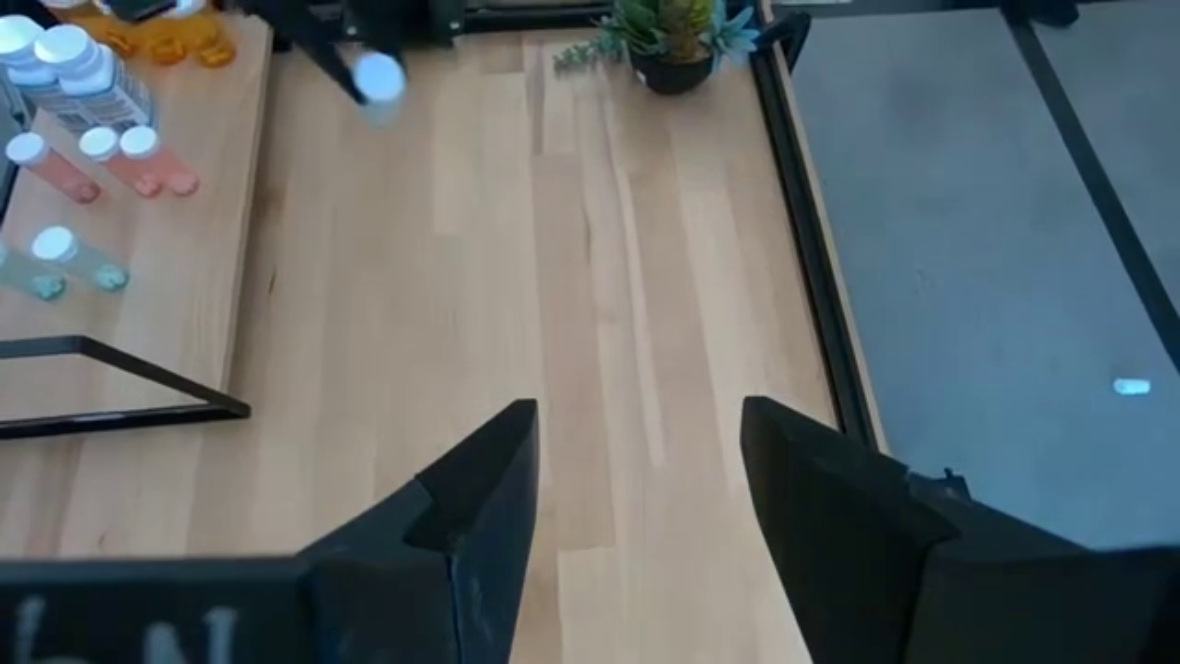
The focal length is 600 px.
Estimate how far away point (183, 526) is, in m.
0.457
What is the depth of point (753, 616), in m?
0.443
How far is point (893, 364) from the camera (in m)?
1.419
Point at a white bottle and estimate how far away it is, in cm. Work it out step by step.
Location: (96, 82)
Endpoints: (78, 98), (117, 59)
Size in pixels = sqrt((117 - 78)**2 + (98 - 59)**2) = 55 px
True size ~ 4.4 cm
Distance from the camera = focal length * true size / size in pixels = 600 * 4.4 / 55 = 48.0 cm
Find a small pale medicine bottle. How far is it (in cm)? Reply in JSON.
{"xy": [59, 248], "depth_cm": 42.0}
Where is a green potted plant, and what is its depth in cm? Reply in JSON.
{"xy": [673, 35], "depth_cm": 53.4}
